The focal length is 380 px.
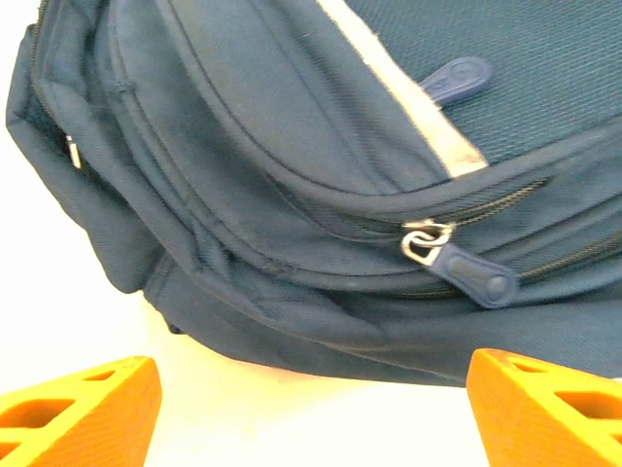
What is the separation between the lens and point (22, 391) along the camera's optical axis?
0.074m

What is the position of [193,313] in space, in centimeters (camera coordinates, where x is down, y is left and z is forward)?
(3.3, 4.7, 15.7)

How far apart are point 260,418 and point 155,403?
96 mm

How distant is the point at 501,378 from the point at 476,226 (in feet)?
0.133

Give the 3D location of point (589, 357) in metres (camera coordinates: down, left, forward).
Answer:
(0.034, -0.078, 0.104)

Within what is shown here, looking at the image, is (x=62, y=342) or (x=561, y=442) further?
(x=62, y=342)

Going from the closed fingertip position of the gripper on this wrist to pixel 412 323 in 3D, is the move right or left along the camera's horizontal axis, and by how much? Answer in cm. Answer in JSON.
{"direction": "right", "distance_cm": 3.1}

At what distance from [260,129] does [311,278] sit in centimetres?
4.7

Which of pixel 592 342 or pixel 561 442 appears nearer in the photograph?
pixel 561 442

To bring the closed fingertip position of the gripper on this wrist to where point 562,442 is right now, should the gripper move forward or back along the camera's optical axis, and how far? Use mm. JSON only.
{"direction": "back", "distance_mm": 32}

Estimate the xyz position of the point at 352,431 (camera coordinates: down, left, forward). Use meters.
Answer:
(0.089, -0.020, 0.171)

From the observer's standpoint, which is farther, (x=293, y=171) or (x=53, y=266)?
(x=53, y=266)

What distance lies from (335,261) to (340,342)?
0.026 meters

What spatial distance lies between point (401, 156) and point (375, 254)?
0.029 m

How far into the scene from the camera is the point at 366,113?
106 millimetres

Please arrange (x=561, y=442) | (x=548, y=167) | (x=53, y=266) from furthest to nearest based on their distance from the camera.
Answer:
(x=53, y=266) → (x=548, y=167) → (x=561, y=442)

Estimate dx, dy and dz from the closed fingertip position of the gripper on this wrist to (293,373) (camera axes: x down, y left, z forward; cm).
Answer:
(3.3, 0.9, 9.0)

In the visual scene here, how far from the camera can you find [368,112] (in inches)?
4.17

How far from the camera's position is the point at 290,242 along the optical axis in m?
0.117

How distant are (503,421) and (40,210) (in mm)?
267

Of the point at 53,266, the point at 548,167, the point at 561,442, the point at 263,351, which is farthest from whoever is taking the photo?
the point at 53,266

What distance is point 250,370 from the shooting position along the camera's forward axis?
0.186m

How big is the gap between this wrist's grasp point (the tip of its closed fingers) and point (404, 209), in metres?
0.048

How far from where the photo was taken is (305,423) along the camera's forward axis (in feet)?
0.573

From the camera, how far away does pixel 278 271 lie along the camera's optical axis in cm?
11.8

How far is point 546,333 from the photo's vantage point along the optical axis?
0.350 ft

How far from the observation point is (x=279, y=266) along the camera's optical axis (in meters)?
0.118
